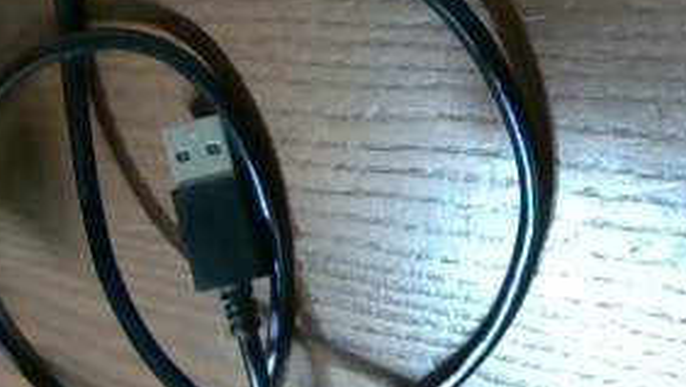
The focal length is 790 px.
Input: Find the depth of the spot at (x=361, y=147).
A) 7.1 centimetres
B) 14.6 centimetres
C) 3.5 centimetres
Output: B)
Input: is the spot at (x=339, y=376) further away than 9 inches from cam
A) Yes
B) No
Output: B)
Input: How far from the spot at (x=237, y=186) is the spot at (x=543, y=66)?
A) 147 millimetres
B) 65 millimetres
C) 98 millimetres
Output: B)
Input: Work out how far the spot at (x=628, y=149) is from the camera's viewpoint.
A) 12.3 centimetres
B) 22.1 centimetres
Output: A)
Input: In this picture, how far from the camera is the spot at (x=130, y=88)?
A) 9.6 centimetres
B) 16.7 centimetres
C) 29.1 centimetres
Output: B)
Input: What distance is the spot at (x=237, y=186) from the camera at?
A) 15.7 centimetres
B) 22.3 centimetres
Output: A)
